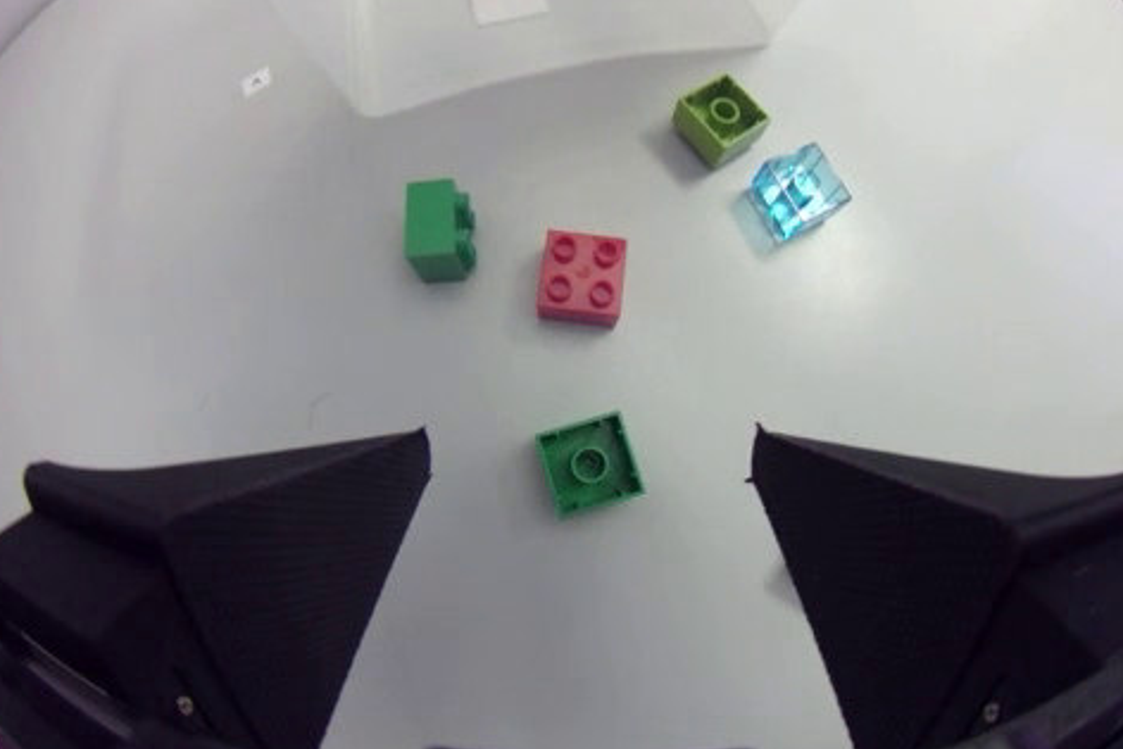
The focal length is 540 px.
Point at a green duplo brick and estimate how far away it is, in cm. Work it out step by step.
Location: (438, 217)
Opposite edges: (405, 231), (472, 231)
Size in the image = 472 - 405 = 67 px
Real size ≈ 2.5 cm
Distance = focal length · real size / size in the image = 540 · 2.5 / 67 = 20.1 cm
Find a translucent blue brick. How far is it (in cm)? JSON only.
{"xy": [798, 193], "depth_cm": 22.1}
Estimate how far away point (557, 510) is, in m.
0.195
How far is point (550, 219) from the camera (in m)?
0.230
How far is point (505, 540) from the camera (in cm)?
19.5
